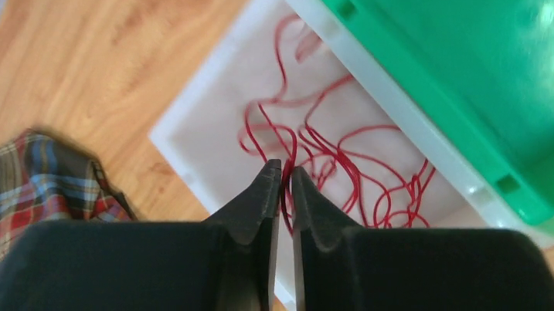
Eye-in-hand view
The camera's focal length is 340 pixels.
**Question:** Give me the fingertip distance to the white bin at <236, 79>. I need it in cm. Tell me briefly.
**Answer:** Close to 6.1 cm.

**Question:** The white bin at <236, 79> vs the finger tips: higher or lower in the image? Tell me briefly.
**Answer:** The white bin at <236, 79> is higher in the image.

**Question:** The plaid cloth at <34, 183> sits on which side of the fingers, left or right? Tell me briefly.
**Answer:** My answer: left.

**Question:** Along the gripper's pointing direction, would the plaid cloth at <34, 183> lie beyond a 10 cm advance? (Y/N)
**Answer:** N

